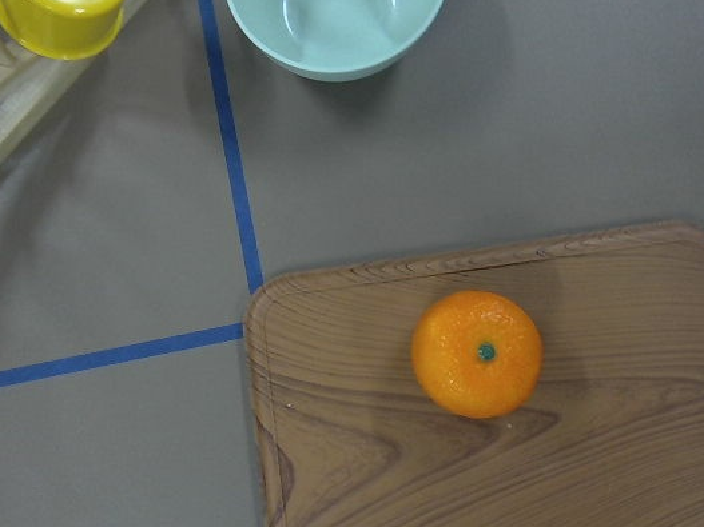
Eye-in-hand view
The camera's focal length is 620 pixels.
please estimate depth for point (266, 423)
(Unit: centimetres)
Approx. 37.1 cm
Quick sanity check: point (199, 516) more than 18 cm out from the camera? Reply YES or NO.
YES
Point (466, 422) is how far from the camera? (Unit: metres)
Approx. 0.368 m
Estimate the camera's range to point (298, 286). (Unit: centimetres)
Approx. 38.3 cm
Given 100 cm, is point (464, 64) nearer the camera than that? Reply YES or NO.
YES
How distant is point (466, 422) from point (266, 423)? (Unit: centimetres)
Approx. 11.8 cm
